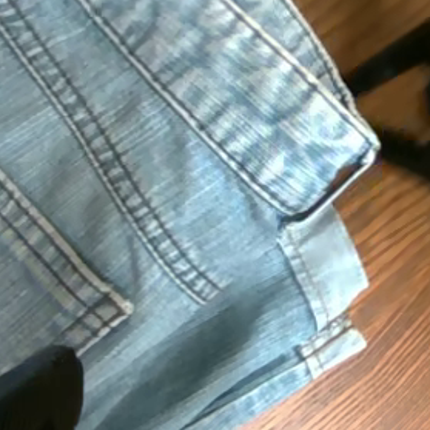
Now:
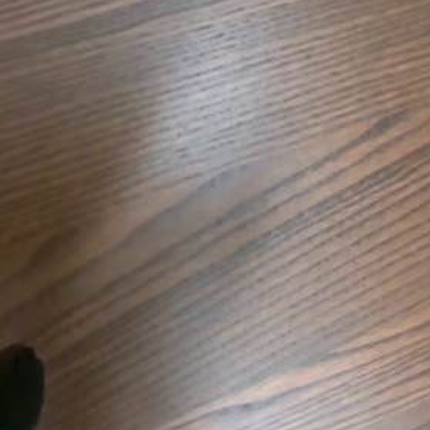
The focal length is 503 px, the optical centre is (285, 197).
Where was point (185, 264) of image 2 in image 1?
out of view
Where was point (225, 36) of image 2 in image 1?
out of view
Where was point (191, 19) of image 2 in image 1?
out of view
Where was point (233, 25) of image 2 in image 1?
out of view
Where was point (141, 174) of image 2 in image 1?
out of view
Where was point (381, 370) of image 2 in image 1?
out of view
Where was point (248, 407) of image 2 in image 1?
out of view
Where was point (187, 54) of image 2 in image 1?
out of view
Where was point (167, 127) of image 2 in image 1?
out of view
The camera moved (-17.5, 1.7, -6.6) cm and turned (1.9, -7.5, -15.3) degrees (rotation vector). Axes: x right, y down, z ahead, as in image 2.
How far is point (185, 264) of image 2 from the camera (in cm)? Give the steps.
Same point in image 1: out of view, so can't triangulate
Depth ≈ 26.6 cm
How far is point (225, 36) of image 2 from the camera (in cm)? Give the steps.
Same point in image 1: out of view, so can't triangulate
Depth ≈ 25.7 cm
